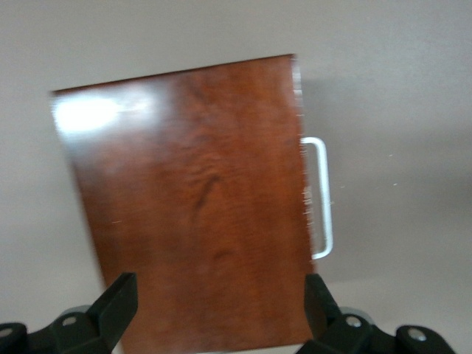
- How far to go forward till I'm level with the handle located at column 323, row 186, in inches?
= 14.4
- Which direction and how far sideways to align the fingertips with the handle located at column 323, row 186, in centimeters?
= right 16.6
